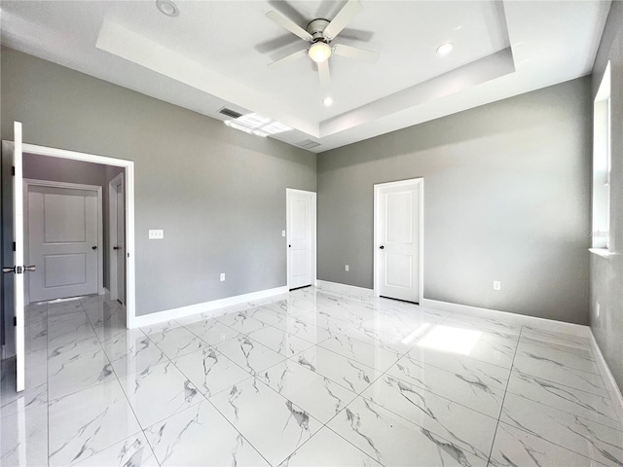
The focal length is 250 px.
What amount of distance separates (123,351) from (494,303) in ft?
15.0

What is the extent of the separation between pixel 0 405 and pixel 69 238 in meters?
3.82

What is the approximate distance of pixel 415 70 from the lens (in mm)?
3070

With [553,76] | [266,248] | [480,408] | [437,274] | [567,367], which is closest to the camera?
[480,408]

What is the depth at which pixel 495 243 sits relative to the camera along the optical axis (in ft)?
11.2

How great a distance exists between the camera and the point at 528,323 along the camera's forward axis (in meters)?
3.18

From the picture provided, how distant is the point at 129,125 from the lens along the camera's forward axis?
126 inches

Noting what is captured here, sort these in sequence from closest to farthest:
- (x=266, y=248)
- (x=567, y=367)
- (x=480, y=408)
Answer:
1. (x=480, y=408)
2. (x=567, y=367)
3. (x=266, y=248)

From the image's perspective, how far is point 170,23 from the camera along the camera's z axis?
7.84 ft

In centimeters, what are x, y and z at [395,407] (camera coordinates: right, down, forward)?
(60, 124, 176)

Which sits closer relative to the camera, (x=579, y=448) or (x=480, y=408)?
(x=579, y=448)

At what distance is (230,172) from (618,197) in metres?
4.35

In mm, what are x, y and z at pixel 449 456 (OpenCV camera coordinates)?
(765, 1241, 1377)

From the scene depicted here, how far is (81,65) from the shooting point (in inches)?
107

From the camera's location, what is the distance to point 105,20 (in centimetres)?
235

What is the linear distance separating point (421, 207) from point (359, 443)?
3.45 meters

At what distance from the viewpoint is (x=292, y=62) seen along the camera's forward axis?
9.61ft

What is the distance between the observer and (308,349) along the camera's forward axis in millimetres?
2625

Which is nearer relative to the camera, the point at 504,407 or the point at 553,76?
the point at 504,407

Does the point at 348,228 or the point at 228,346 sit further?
the point at 348,228

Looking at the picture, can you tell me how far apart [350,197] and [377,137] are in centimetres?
121

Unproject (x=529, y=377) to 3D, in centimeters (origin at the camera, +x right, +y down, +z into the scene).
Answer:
(186, 123, 212)

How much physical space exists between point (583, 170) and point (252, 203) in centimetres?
451
